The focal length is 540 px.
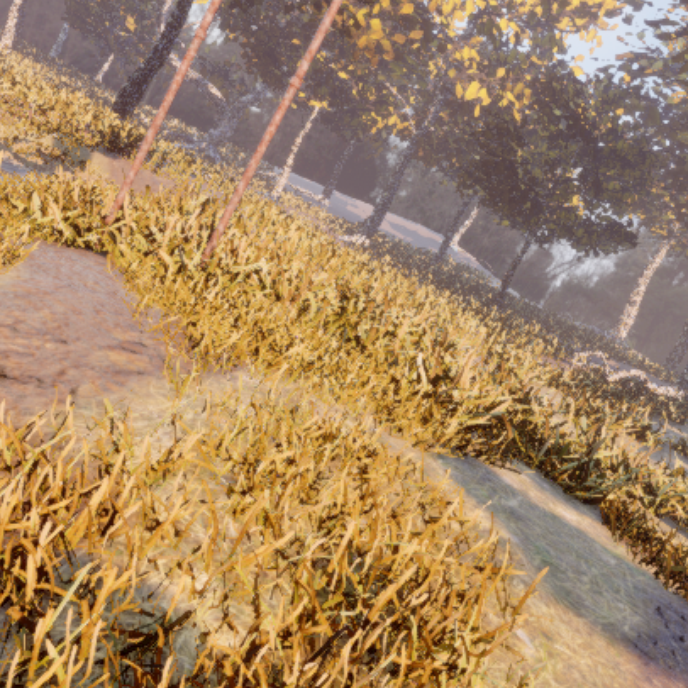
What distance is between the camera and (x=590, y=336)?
49.2 metres

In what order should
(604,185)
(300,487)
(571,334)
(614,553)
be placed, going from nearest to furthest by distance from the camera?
(300,487)
(614,553)
(604,185)
(571,334)

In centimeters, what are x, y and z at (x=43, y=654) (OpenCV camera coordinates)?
(-138, 141, 265)

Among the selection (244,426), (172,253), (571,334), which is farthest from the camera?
(571,334)

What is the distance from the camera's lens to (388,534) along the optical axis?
14.5ft

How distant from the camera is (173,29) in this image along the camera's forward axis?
100 feet

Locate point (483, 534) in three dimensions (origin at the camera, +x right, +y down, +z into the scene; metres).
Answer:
(1.46, 1.96, 5.84)

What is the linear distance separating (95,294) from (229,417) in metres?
3.16

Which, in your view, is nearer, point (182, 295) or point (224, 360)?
point (224, 360)

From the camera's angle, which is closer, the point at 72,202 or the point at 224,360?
the point at 224,360

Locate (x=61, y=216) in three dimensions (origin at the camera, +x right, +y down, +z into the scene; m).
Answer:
(-5.11, -2.36, 9.74)

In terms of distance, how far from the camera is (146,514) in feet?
11.9

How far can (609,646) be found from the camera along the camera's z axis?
5060 millimetres

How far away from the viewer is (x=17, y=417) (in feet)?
15.0

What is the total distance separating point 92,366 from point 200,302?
272 cm

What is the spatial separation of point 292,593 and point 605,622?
363cm

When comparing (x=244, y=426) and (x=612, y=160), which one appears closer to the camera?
(x=244, y=426)

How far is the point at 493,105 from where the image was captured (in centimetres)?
4724

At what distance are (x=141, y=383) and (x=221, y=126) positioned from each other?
6654 cm

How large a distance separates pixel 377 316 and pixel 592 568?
6.63m

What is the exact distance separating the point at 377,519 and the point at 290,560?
831 mm

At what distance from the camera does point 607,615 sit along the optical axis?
5617mm

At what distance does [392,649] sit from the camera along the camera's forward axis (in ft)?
10.8
